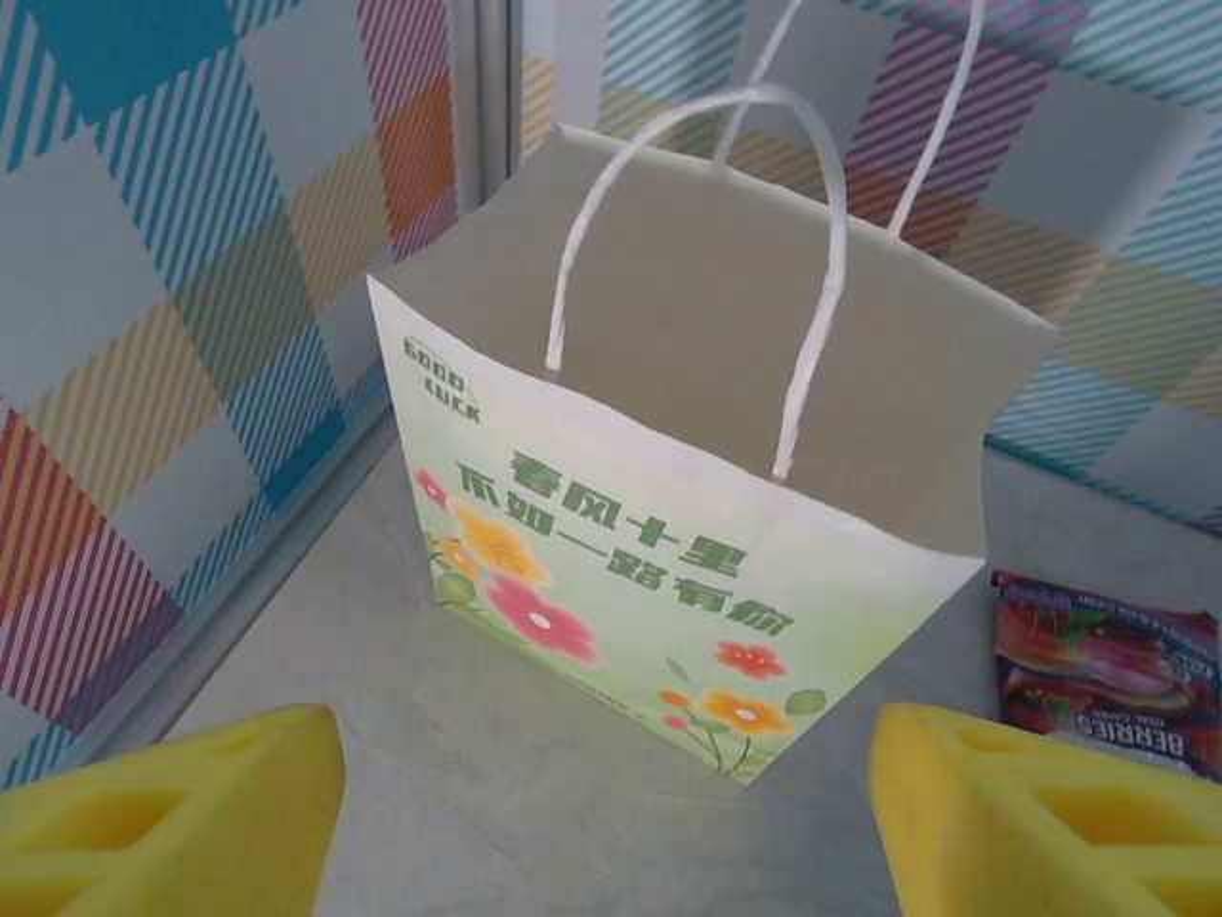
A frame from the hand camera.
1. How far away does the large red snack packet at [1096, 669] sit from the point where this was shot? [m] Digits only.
0.445
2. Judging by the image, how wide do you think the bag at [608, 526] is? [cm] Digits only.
20.0
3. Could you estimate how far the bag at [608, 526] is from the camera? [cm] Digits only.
26.2
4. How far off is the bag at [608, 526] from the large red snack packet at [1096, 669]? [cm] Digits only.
36.1
